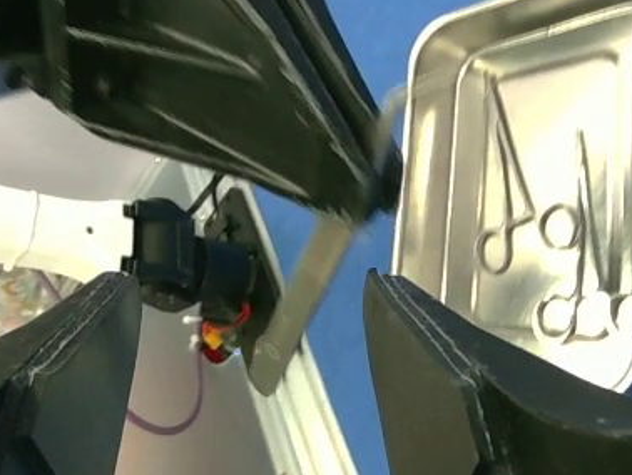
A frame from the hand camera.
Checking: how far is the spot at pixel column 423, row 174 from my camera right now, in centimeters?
47.3

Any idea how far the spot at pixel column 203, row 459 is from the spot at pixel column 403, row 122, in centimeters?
38.2

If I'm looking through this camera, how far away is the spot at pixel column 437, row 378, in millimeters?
94

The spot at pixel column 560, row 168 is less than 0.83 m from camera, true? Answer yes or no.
yes

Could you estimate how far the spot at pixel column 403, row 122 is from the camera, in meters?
0.505

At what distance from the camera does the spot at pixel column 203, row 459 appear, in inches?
25.7

